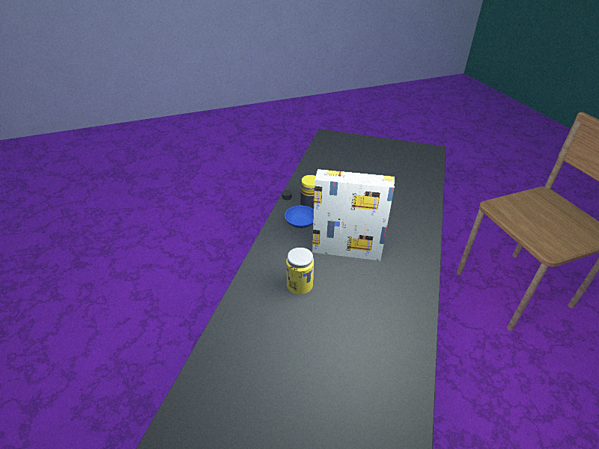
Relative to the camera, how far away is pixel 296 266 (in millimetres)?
1072

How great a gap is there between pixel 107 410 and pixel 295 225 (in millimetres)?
1081

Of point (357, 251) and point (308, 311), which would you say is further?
point (357, 251)

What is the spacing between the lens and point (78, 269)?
2199 mm

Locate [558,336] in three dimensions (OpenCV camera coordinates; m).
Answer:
(1.198, 0.518, 1.892)

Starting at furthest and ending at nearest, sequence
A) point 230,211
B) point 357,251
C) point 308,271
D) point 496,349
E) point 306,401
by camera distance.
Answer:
point 230,211, point 496,349, point 357,251, point 308,271, point 306,401

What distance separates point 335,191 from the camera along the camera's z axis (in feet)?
3.65

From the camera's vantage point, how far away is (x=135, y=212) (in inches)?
101.85

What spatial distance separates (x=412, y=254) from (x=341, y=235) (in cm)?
24.3

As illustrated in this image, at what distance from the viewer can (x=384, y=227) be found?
1.16 meters

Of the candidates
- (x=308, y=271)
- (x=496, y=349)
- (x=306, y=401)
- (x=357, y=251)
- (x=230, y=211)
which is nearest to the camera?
(x=306, y=401)

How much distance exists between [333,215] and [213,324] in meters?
0.44

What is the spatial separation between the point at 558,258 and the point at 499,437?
2.394ft

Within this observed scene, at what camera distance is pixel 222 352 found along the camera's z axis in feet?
3.28

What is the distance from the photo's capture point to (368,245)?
1.21m

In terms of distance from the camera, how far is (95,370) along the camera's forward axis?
1.74 metres

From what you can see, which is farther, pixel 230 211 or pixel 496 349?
pixel 230 211

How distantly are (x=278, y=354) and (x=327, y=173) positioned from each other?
490mm

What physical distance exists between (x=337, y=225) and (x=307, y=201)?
0.24 m

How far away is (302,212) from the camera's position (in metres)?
1.41

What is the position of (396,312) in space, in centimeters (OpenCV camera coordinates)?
(26.0, 23.6, 109.7)

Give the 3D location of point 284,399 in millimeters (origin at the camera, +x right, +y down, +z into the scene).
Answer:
(-32, 391, 909)
